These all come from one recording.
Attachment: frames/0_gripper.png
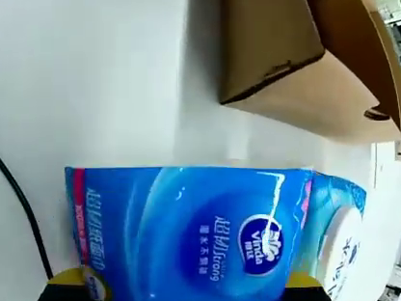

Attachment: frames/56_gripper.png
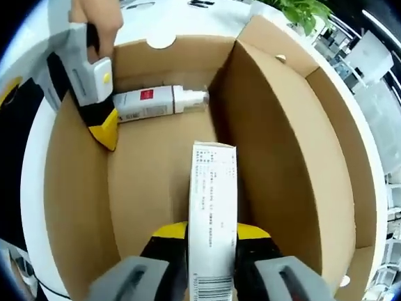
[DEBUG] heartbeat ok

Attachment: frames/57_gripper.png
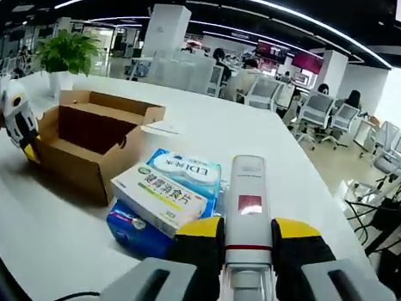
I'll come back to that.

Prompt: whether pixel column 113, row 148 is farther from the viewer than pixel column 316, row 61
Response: No.

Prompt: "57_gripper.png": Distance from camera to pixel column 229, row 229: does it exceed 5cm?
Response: Yes.

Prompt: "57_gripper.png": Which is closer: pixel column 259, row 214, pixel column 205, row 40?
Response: Pixel column 259, row 214.

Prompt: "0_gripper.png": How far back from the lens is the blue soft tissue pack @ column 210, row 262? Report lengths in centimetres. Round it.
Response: Around 5cm.

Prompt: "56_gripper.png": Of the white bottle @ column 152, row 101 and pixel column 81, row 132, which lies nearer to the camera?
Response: Pixel column 81, row 132.

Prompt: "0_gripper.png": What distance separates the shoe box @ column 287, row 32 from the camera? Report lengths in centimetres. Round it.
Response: Around 8cm.

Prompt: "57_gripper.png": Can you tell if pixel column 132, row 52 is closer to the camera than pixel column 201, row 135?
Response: No.

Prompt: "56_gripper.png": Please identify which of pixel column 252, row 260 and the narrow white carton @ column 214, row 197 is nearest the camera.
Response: Pixel column 252, row 260.

